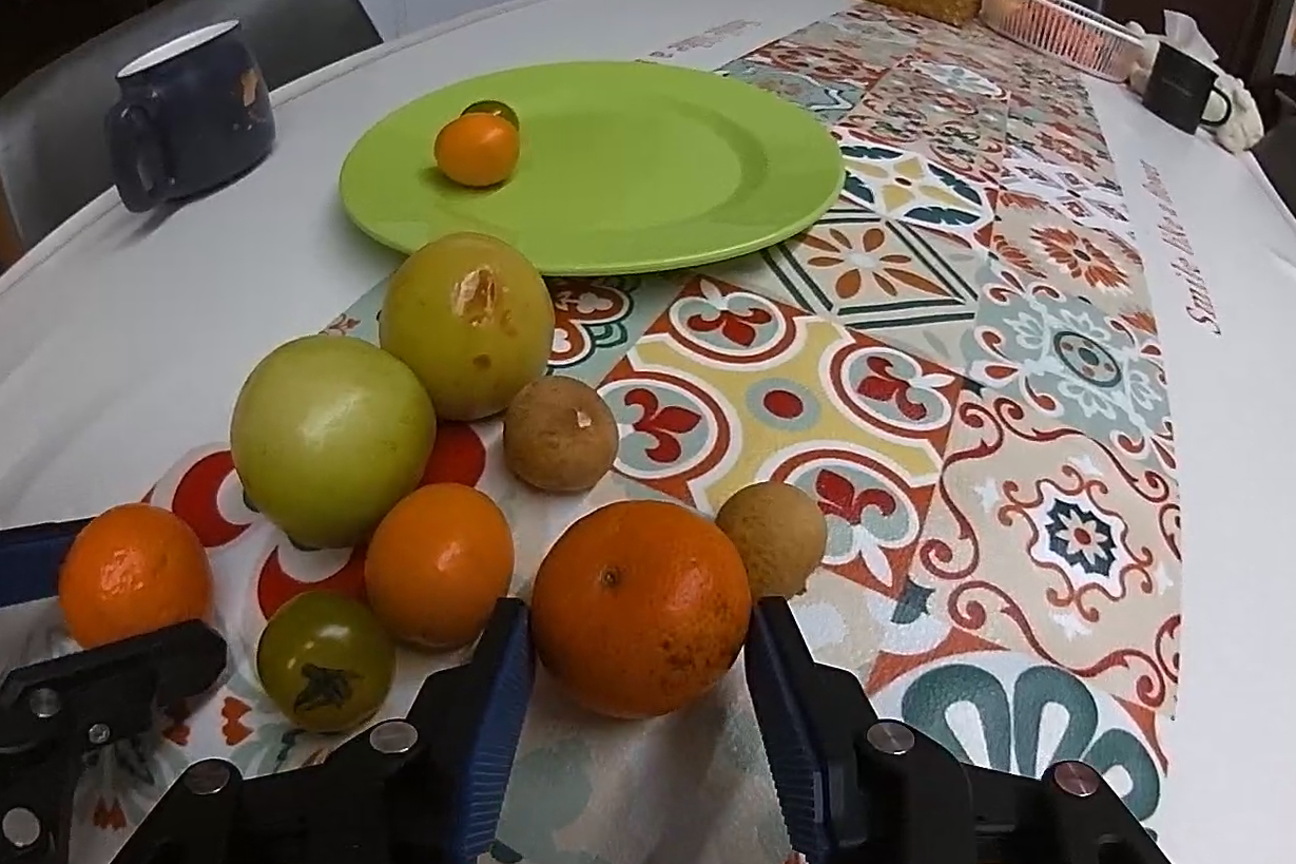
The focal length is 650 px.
Is the orange fruit @ [639, 596] more than 0.02 m wide, edge to edge?
yes
Depth of the green fruit @ [334, 424] from the viewer? Use a full sentence.
The green fruit @ [334, 424] is at a depth of 0.13 m.
Which is farther away in this picture, the black mug @ [188, 125] or the orange fruit @ [639, 596]? Use a full sentence.
Checking the black mug @ [188, 125] against the orange fruit @ [639, 596], the farther from the camera turns out to be the black mug.
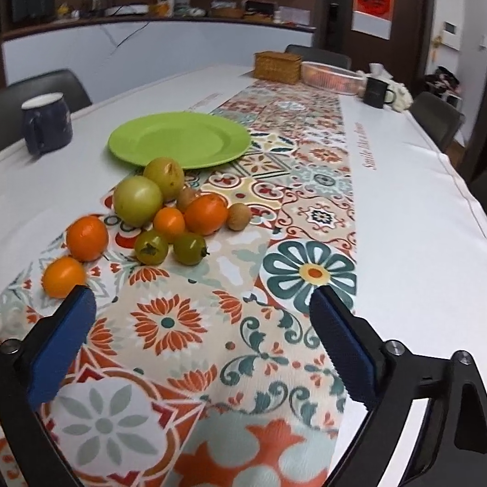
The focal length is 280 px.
Is the small orange @ [207, 213] more than 0.023 m wide, edge to edge?
yes
Depth of the orange fruit @ [87, 238] from the viewer? Use a full sentence.
The orange fruit @ [87, 238] is at a depth of 0.23 m.
Which is farther away in this picture, the small orange @ [207, 213] or the plate? Use a full sentence.
Checking the small orange @ [207, 213] against the plate, the farther from the camera turns out to be the plate.
